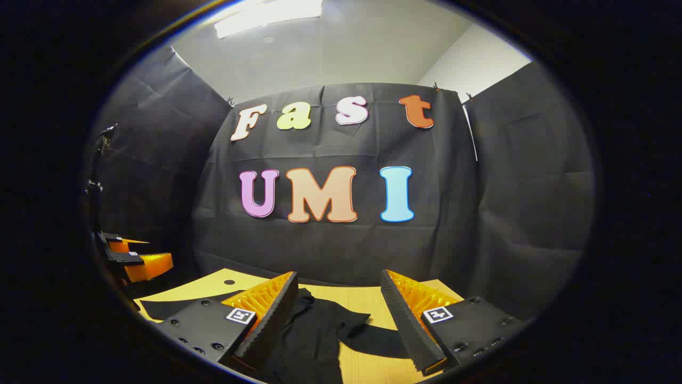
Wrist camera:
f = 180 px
[request] Answer this for the image: the point at <418, 207> closer to the camera than the point at <349, 98>? True or false?
[reply] True
[request] Estimate the distance between the camera and the point at <376, 92>. [cm] Use a full sentence.
[reply] Relative to the camera, the point at <376, 92> sits at a depth of 84.8 cm.
[request] Could you work out the distance between the point at <418, 207> and the point at <376, 92>? [cm] Use a full sentence.
[reply] From the point at <418, 207> to the point at <376, 92> it is 83.3 cm.
[request] How far off is the point at <399, 135> from whoever took this picture? [cm] Use a full sentence.
[reply] Along the camera's viewing axis, the point at <399, 135> is 80.1 cm out.
[request] Is the point at <242, 270> less than 200 cm away from where the picture was taken? True or false?
[reply] True
[request] Camera-to-point at <394, 247> range? [cm] Use a full sentence.
[reply] The point at <394, 247> sits 76.5 cm from the camera.
[request] distance from the point at <349, 98> to the point at <394, 247>? [cm] Use a full sentence.
[reply] From the point at <349, 98> to the point at <394, 247> it is 98.8 cm.
[request] how far between the point at <399, 135> and the point at <242, 270>
[cm] Use a full sentence.
[reply] The straight-line distance between the point at <399, 135> and the point at <242, 270> is 123.7 cm.
